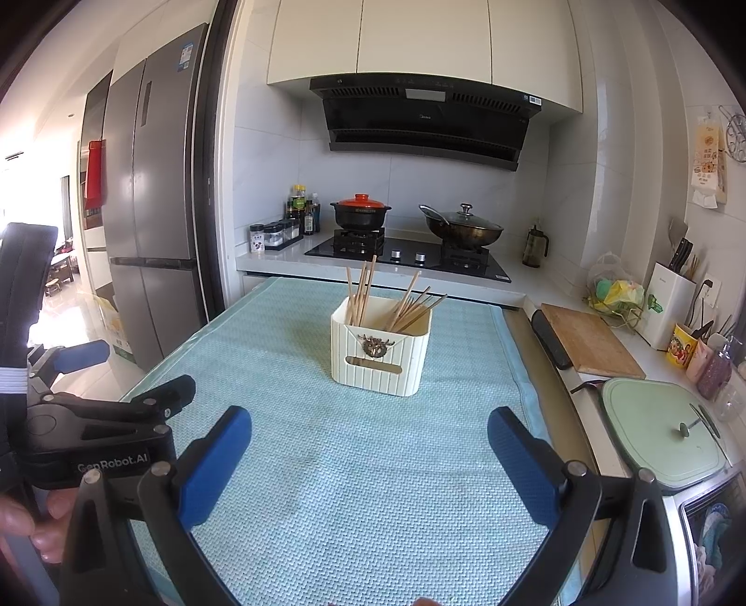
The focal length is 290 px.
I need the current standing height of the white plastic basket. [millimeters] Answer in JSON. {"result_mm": 123}
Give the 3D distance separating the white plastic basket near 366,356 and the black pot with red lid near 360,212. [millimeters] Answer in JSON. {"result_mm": 765}
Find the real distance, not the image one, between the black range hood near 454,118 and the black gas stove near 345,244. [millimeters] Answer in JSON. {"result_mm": 731}
